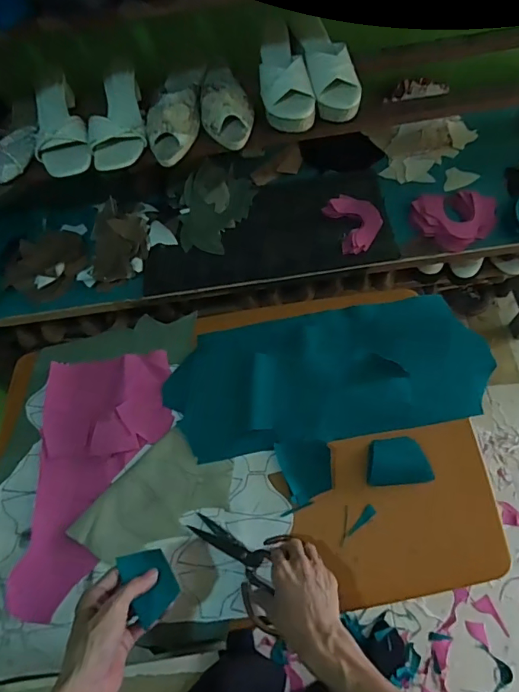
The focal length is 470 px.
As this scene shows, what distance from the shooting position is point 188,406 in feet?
2.490

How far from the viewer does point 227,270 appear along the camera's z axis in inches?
40.33

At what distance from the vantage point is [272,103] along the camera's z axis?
77.9cm

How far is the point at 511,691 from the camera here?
44.42 inches

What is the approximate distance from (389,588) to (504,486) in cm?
86.2

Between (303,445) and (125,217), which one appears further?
(125,217)

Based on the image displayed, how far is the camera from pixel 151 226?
102.6cm

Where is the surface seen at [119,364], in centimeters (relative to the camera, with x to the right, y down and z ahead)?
(-23.9, 3.1, 80.3)

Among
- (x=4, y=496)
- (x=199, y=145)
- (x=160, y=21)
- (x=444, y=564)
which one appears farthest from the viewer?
(x=160, y=21)

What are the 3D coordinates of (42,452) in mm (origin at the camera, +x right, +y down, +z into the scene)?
(-341, 167, 736)

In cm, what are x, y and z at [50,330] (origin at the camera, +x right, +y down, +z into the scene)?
(-52.5, -3.9, 117.4)

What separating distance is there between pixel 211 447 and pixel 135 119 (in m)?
0.571

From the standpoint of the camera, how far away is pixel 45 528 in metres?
0.681

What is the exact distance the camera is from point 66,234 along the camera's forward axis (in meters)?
1.051

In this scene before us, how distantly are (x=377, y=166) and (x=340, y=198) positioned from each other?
0.535 feet

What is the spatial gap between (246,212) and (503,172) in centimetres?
58.5

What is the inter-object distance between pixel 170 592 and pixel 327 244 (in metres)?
0.738

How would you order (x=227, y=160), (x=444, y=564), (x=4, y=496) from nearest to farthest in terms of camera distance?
(x=444, y=564) < (x=4, y=496) < (x=227, y=160)

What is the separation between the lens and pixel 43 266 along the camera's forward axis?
101.0 centimetres

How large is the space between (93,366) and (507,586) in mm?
1173

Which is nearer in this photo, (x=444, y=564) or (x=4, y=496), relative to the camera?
(x=444, y=564)

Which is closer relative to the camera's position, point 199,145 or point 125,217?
point 199,145

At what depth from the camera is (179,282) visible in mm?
1006
